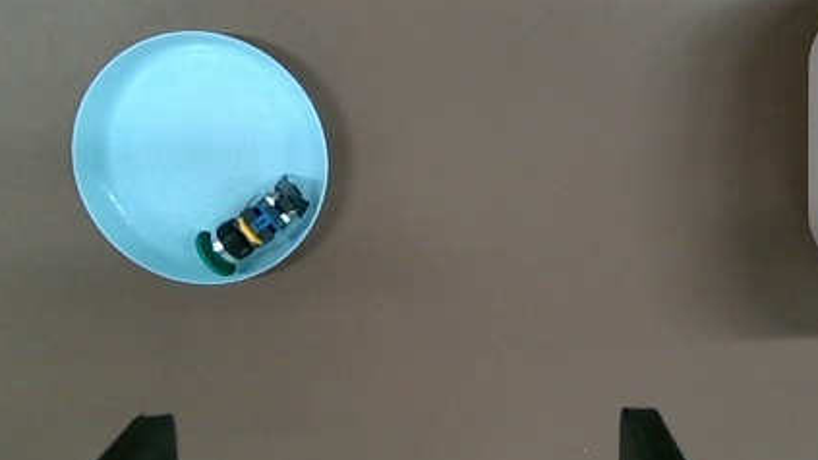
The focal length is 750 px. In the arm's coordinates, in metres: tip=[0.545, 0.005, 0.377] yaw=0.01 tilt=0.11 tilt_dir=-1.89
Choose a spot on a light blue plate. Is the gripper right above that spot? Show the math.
Light blue plate: pixel (194, 122)
Where the gripper would land: (455, 126)
Offset right in the picture ≈ -0.190 m
Offset up in the picture ≈ 0.007 m
Picture right, in the arm's axes = (cos(yaw), sin(yaw)) = (cos(0.01), sin(0.01)) = (1.000, 0.010)
Picture up, in the arm's axes = (-sin(yaw), cos(yaw)) = (-0.010, 1.000)
Move = offset right × picture right + offset up × picture up = -0.190 × (1.000, 0.010) + 0.007 × (-0.010, 1.000) = (-0.190, 0.005) m
Goal = tip + move = (0.545, 0.005) + (-0.190, 0.005) = (0.355, 0.010) m
Length of the move = √((-0.190)² + 0.005²) = 0.190 m
Lined up (within 0.02 m)? 0.190 ≥ 0.02, so no
